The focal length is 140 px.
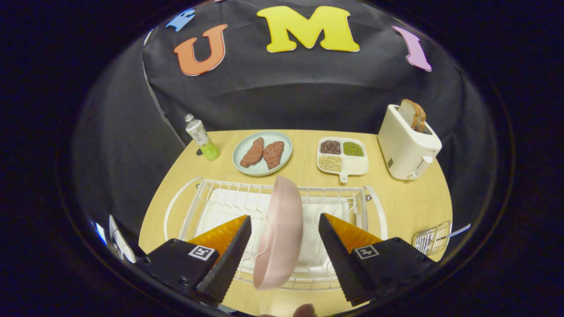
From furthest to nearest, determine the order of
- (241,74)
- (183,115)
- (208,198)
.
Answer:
(183,115)
(241,74)
(208,198)

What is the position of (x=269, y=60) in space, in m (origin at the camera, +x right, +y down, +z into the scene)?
(-0.060, -0.432, 0.392)

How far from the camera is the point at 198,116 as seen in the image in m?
0.629

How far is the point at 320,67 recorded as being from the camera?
0.393 metres

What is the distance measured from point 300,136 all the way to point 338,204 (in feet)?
1.094

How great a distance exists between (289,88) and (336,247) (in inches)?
22.52

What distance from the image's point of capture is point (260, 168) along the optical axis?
44.3 cm

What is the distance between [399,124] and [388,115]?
0.072 metres

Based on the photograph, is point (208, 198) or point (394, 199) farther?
point (208, 198)

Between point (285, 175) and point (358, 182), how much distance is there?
216mm

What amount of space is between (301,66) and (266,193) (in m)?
0.510

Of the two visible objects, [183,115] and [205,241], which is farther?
[183,115]

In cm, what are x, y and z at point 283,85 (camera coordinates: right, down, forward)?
(-0.8, -34.4, 47.7)

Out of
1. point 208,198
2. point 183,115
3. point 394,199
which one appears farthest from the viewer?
point 183,115

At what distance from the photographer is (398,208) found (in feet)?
0.910

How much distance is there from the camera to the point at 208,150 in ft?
1.533

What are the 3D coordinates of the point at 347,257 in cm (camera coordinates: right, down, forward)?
(4.0, 7.1, 6.5)

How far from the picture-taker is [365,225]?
0.722ft

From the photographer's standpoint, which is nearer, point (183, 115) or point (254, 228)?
point (254, 228)

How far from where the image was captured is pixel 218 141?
611mm

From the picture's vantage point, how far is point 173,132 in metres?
0.659

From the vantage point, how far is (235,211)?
34.2cm

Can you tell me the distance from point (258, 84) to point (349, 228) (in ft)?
1.945
